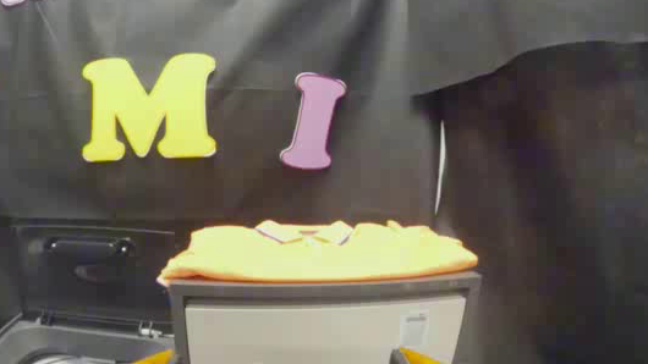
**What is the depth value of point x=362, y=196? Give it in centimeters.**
about 108.0 cm

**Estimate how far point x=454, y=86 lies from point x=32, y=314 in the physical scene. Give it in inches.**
about 45.8 in

